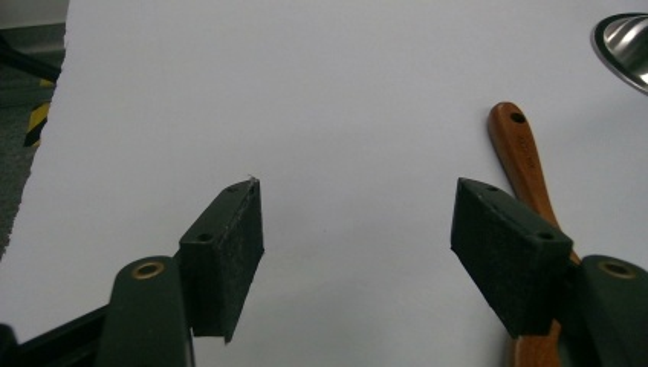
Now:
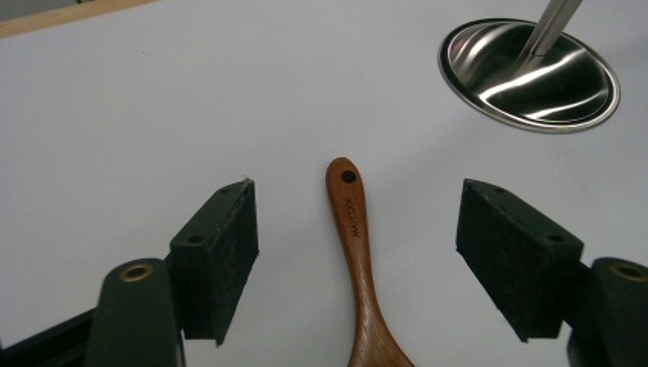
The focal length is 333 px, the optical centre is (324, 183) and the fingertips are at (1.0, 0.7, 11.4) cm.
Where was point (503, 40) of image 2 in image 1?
out of view
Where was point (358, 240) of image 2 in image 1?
[534, 171]
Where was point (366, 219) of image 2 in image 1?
[537, 155]
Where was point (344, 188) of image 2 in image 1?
[515, 127]
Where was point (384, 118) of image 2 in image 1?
[541, 80]
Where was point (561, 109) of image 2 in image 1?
out of view
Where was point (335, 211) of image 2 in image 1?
[503, 146]
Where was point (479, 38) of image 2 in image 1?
[633, 26]
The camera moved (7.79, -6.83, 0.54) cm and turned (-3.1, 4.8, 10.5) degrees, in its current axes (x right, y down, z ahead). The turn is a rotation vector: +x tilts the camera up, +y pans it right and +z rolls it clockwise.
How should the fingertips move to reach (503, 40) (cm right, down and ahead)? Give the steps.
In image 1: out of view, so can't triangulate
Depth by eye ≈ 29.1 cm
Right of the camera ≈ 15.8 cm
Down from the camera ≈ -12.7 cm
From the fingertips = (right, down, depth) - fingertips = (15.8, -12.7, 29.1) - (1.0, 0.7, 11.4) = (14.8, -13.4, 17.7) cm
Between the fingers? no
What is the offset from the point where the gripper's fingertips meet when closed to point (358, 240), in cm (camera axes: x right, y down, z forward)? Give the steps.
In image 1: (534, 171)
Lens distortion: small
Corrected for the turn = (534, 171) rotated by (3.1, -4.8, -10.5) degrees = (491, 120)
Parallax in x = 491 - 358 = 133 px
Pixels from centre = 491 - 324 = 167 px
Depth = (focal length × move right - pixels from centre × move ahead) / parallax = (333 × 7.79 - 167 × 0.54) / 133 = (2594.07 - 90.18) / 133 = 2503.89 / 133 = 18.8 cm
Right of the camera = (x - centre x) × depth / focal length = (358 - 324) × 18.8 / 333 = 1.9 cm
Down from the camera = (y - centre y) × depth / focal length = (240 - 183) × 18.8 / 333 = 3.2 cm
From the fingertips = (right, down, depth) - fingertips = (1.9, 3.2, 18.8) - (1.0, 0.7, 11.4) = (0.9, 2.5, 7.4) cm
Between the fingers? no
